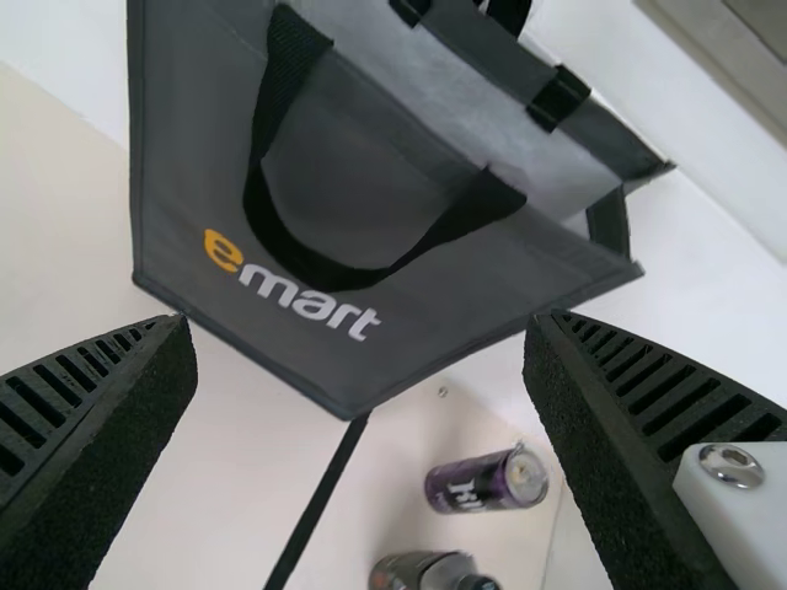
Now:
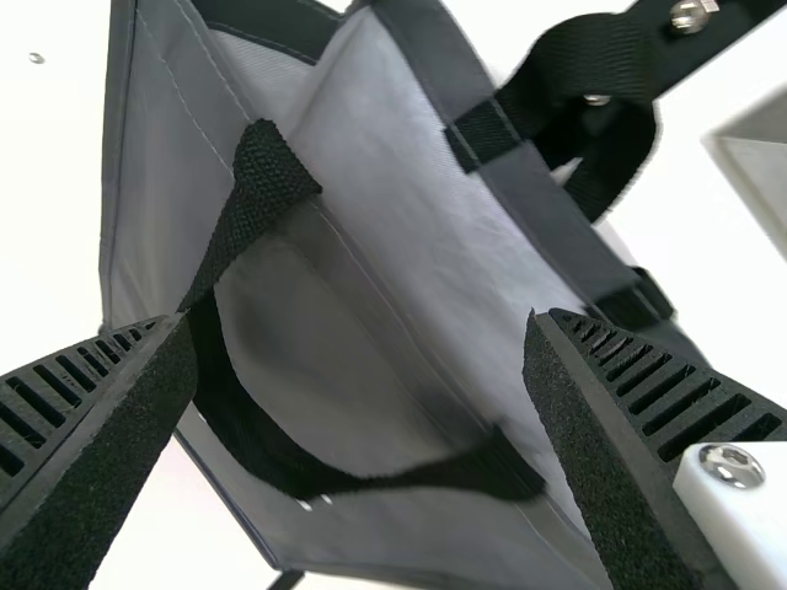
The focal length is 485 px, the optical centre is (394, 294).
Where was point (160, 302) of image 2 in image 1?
[204, 204]
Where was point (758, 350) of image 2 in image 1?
[670, 126]
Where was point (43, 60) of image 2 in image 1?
out of view
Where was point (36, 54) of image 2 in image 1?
out of view
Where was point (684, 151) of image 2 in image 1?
out of view
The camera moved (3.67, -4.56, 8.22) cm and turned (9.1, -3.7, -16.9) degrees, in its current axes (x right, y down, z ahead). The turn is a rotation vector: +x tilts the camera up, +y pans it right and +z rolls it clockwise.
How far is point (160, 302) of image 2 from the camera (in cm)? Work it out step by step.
In image 1: (204, 204)
Lens distortion: small
Corrected for the turn = (204, 204) rotated by (-9.1, 3.7, 16.9) degrees = (265, 238)
Parallax in x = 265 − 160 = 105 px
Pixels from centre = 265 − 394 = -129 px
Depth = (focal length × move right − pixels from centre × move ahead) / parallax = (485 × 3.67 − (-129) × 8.22) / 105 = (1779.95 − (-1060.38)) / 105 = 2840.33 / 105 = 27.1 cm
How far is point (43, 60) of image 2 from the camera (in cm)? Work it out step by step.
In image 1: out of view, so can't triangulate
Estimated depth ≈ 53.1 cm
